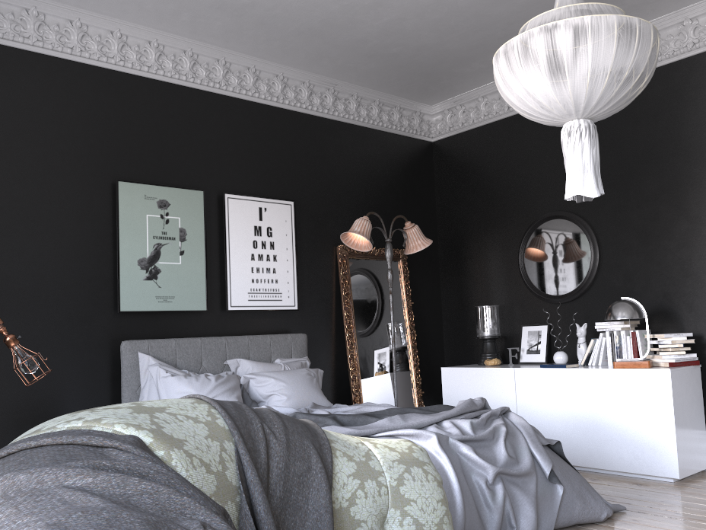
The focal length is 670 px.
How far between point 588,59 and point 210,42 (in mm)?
3998

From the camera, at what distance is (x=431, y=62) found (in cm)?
671

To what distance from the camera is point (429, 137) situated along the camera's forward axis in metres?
8.07

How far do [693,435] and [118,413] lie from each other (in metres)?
5.30

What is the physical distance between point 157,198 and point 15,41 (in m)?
1.54

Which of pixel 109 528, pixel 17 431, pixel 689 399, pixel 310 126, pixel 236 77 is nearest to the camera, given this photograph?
pixel 109 528

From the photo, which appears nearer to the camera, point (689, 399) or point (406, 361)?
point (689, 399)

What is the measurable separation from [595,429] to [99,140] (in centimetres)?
474

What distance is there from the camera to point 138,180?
5.65 meters

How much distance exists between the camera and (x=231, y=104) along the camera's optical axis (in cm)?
633

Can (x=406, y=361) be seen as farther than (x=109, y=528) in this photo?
Yes

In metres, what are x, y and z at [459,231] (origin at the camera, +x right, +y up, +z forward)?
(1.23, 0.38, 7.73)

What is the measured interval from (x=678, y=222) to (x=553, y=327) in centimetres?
143

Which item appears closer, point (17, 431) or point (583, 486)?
point (583, 486)

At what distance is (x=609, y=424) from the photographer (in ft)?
18.2

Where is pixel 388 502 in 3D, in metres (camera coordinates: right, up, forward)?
(0.09, -0.59, 1.67)

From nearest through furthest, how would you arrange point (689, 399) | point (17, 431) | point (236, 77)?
point (17, 431) < point (689, 399) < point (236, 77)

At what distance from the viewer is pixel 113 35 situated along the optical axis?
5.58 meters

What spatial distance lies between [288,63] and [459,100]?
214cm

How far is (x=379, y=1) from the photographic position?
5.45 meters

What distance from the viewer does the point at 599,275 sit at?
6.39 metres

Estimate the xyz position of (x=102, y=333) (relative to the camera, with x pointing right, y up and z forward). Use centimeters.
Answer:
(-197, -54, 532)

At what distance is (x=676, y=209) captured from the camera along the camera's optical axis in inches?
231
